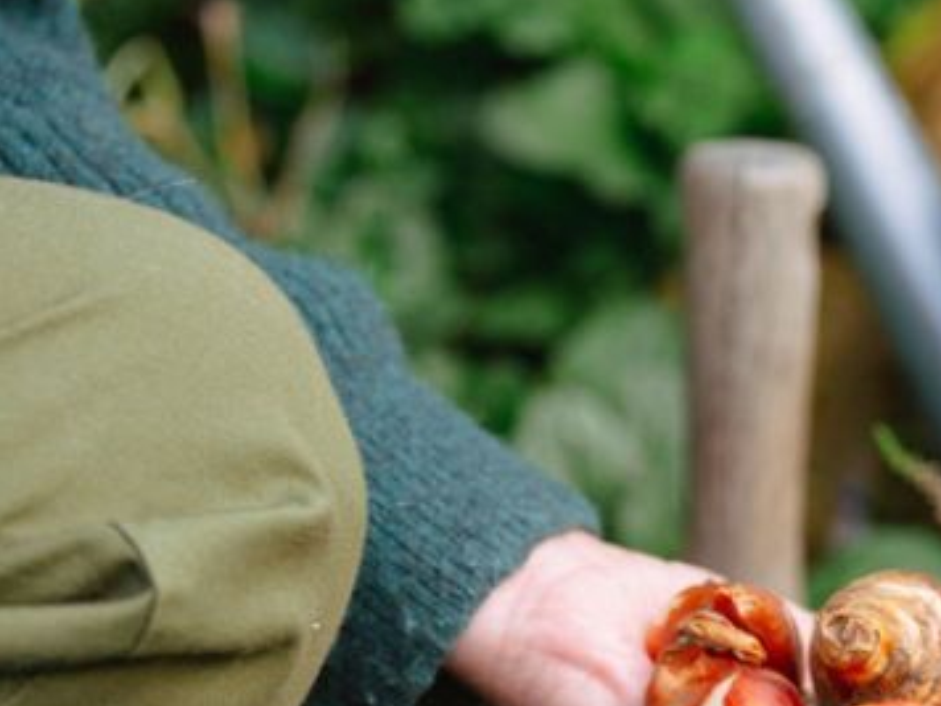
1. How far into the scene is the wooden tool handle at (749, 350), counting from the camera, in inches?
About 50.2 inches from the camera.
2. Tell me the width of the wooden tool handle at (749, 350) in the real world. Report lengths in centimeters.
About 3.5 centimeters across.
